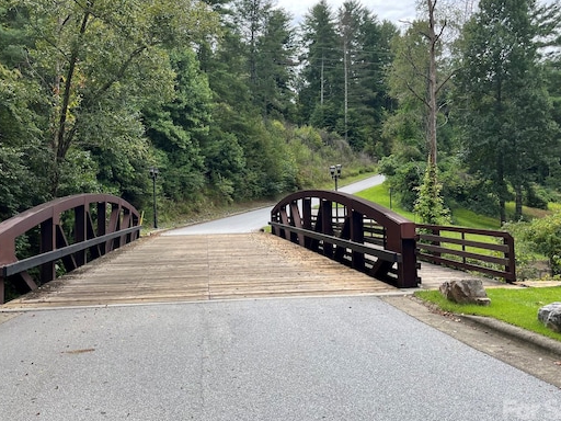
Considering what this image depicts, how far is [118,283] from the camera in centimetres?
661

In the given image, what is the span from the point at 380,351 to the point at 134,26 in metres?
8.65

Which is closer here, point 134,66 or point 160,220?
point 134,66

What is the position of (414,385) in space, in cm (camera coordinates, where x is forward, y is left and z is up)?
(299, -87, -114)

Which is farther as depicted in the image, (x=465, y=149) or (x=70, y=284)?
(x=465, y=149)

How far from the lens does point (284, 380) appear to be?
3.05 meters

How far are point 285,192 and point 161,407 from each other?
34690 mm

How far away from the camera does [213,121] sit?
100 feet

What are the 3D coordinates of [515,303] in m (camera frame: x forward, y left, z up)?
(4.91, -2.50, -0.98)

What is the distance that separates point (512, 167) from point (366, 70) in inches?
1120

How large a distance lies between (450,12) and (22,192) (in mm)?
26982

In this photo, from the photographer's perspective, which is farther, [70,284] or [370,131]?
[370,131]

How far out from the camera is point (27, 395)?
9.28 feet

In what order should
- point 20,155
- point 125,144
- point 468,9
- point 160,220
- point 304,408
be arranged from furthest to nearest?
1. point 468,9
2. point 160,220
3. point 125,144
4. point 20,155
5. point 304,408

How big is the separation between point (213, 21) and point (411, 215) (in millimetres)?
18901

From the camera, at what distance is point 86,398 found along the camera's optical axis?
2.78 meters

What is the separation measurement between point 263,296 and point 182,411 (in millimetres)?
3040

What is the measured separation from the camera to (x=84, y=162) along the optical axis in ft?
40.1

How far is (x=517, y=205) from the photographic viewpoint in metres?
27.7

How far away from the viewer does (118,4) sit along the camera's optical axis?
29.2ft

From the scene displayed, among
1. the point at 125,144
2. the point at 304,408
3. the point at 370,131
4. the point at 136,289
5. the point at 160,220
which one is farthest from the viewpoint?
the point at 370,131

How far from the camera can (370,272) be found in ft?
23.4

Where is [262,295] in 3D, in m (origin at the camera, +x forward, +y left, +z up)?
(5.69, 0.23, -1.07)
